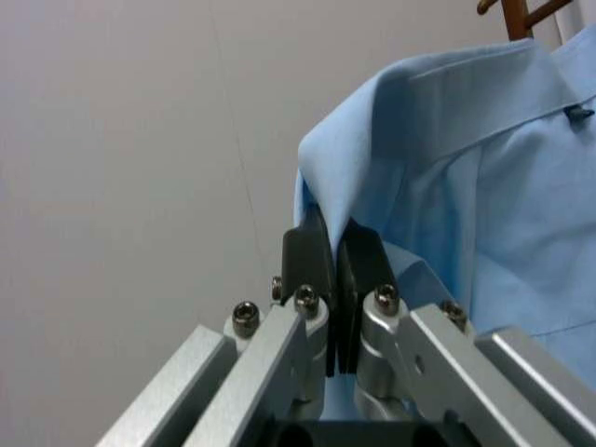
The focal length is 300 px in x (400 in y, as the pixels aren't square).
[request] Is pixel (343, 92) nearer to the point the photo was taken from than pixel (123, 238)? Return a boolean.
[reply] false
[request] Tell me if pixel (107, 175) is beyond 140 cm from the camera. Return a boolean.
[reply] false
[request] Find the distance between pixel (123, 42) and the camera.
[reply] roughly 60.0 cm
[request] Estimate the true distance between pixel (123, 238) and pixel (107, 175).
[reply] roughly 9.6 cm
[request] what's the real distance pixel (343, 92) to pixel (139, 100)
[reply] roughly 45.4 cm
[request] So how far away from us is pixel (58, 89) in this picture?
[reply] roughly 56.0 cm
[request] Going by depth from the camera, is pixel (484, 23) the nearer one relative to pixel (139, 100)? Return a boolean.
[reply] false
[request] Find the real distance, not the image one, between pixel (484, 23) and pixel (58, 89).
[reply] roughly 99.5 cm
